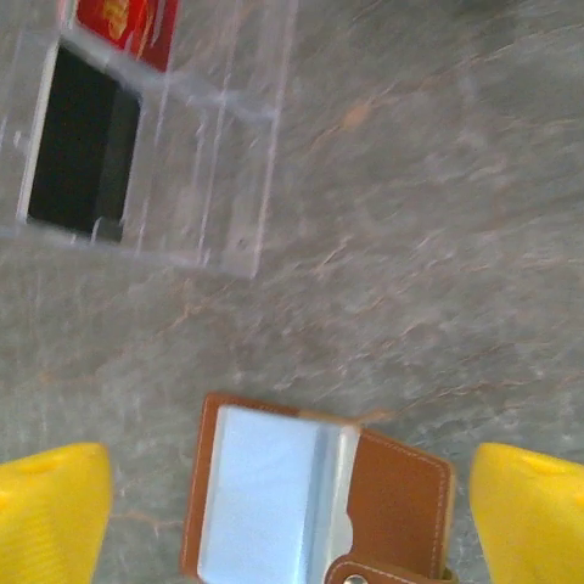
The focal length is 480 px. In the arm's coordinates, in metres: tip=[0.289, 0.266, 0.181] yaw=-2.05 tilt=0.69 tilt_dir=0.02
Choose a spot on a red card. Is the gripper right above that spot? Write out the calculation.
Red card: at (127, 22)
Spot straight below the gripper: (409, 398)
Gap right in the picture: about -0.125 m
Gap up in the picture: about 0.192 m
Picture right, in the arm's axes = (cos(yaw), sin(yaw)) = (cos(-2.05), sin(-2.05)) = (-0.461, -0.887)
Picture up, in the arm's axes = (-sin(yaw), cos(yaw)) = (0.887, -0.461)
Move = gap right * picture right + gap up * picture up = -0.125 * (-0.461, -0.887) + 0.192 * (0.887, -0.461) = (0.228, 0.022) m
New position = tip + move = (0.289, 0.266) + (0.228, 0.022) = (0.517, 0.288) m
Distance to move = sqrt(0.228^2 + 0.022^2) = 0.229 m
Lined up (within 0.02 m)? 0.229 >= 0.02, so no
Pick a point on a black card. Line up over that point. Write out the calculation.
Black card: at (78, 140)
Spot straight below the gripper: (409, 398)
Gap right in the picture: about -0.144 m
Gap up in the picture: about 0.127 m
Picture right, in the arm's axes = (cos(yaw), sin(yaw)) = (cos(-2.05), sin(-2.05)) = (-0.461, -0.887)
Picture up, in the arm's axes = (-sin(yaw), cos(yaw)) = (0.887, -0.461)
Move = gap right * picture right + gap up * picture up = -0.144 * (-0.461, -0.887) + 0.127 * (0.887, -0.461) = (0.179, 0.069) m
New position = tip + move = (0.289, 0.266) + (0.179, 0.069) = (0.468, 0.335) m
Distance to move = sqrt(0.179^2 + 0.069^2) = 0.192 m
Lined up to begin with (within 0.02 m)? 0.192 >= 0.02, so no
